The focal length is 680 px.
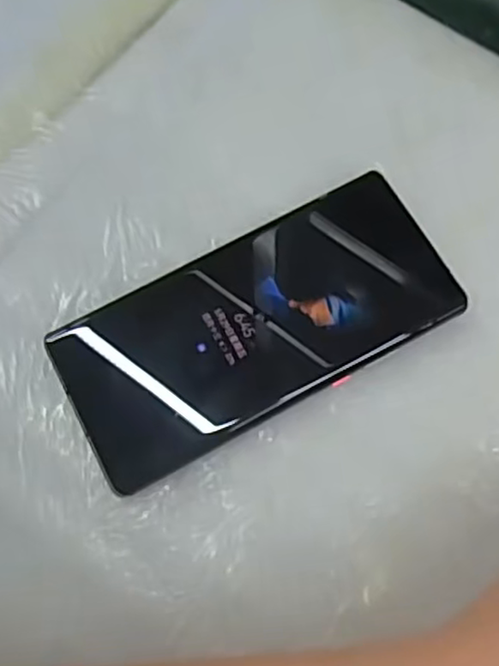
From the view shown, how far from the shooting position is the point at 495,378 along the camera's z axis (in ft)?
0.90

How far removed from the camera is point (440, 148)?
0.31 m

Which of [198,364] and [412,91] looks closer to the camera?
[198,364]

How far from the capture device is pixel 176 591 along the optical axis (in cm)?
25.1

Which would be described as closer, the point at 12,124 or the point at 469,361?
the point at 469,361

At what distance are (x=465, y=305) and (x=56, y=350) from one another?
0.17 meters

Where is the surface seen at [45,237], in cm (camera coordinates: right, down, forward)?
(-8.9, -4.2, 29.7)

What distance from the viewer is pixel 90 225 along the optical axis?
300 millimetres

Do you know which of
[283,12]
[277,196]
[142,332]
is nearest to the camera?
[142,332]

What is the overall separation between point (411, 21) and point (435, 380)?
0.18 m

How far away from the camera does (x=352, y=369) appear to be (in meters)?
0.27

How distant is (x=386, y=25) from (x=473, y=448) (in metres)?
0.20

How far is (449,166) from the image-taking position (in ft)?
1.00

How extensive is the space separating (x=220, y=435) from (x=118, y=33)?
0.681 ft

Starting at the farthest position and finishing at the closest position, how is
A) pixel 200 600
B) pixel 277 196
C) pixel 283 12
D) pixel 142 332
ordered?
1. pixel 283 12
2. pixel 277 196
3. pixel 142 332
4. pixel 200 600

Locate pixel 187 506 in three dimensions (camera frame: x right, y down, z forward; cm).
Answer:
(-2.4, 6.6, 26.2)

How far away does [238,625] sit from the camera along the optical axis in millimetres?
247

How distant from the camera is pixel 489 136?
1.008 ft

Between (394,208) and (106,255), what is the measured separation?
12.5 cm

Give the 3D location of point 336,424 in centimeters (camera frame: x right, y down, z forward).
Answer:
(3.4, 3.6, 26.7)

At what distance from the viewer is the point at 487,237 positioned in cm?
29.4

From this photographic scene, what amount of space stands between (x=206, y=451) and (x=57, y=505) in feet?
0.20

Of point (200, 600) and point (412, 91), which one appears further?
point (412, 91)
